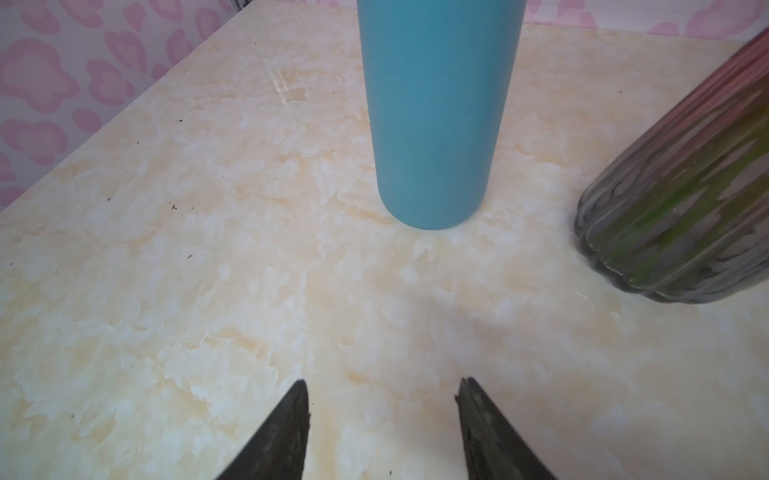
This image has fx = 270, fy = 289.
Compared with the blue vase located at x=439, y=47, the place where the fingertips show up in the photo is lower.
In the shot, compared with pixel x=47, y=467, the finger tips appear higher.
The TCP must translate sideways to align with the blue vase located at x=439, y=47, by 3 centimetres to the right.
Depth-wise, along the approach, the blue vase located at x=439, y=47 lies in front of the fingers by 8 centimetres.
